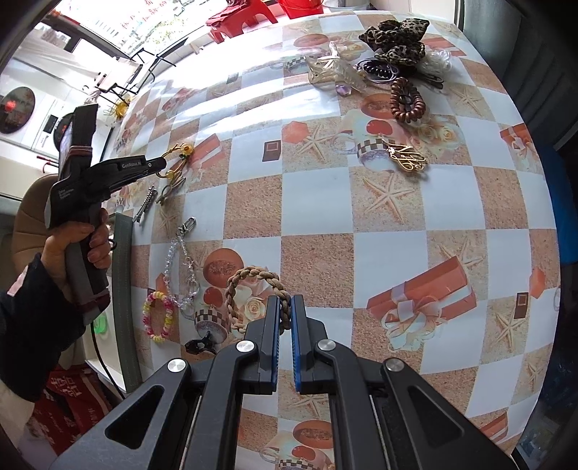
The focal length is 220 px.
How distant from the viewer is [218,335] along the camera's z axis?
0.717ft

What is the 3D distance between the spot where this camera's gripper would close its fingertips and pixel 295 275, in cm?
7.1

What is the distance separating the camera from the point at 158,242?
27.1cm

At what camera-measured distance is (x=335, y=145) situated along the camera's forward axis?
20.1 cm

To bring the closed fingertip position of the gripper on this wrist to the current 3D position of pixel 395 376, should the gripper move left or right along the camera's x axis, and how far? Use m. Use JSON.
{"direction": "right", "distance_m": 0.034}

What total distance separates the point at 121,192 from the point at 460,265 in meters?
0.52

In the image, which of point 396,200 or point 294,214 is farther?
point 294,214

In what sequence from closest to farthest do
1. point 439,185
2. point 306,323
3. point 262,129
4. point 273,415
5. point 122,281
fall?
point 306,323, point 439,185, point 273,415, point 262,129, point 122,281

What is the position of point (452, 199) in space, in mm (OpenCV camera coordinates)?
(153, -43, 155)

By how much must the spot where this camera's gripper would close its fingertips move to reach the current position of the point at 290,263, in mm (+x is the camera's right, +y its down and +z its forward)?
(6, -21, 73)

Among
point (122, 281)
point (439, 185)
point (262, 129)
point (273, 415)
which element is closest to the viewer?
point (439, 185)

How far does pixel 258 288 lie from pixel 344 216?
0.10 meters

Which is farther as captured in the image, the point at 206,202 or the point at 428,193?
the point at 206,202

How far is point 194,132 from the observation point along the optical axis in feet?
0.91

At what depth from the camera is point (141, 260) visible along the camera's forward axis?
28.2cm

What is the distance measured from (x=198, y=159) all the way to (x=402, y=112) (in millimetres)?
252

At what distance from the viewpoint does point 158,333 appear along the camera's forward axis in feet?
0.84

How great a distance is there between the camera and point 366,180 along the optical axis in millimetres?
187

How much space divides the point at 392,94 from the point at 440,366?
0.27 metres

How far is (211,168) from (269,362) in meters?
0.24

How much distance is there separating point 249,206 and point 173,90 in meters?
0.34

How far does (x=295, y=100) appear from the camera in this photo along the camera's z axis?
0.22 m

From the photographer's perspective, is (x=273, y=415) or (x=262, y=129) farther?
(x=262, y=129)

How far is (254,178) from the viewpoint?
0.23m

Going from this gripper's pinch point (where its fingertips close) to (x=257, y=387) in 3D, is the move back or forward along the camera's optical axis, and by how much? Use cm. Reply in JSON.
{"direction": "back", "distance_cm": 6.8}

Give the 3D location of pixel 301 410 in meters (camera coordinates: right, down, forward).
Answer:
(0.018, 0.162, 0.177)

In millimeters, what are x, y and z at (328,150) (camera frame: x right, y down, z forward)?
(45, -96, 203)
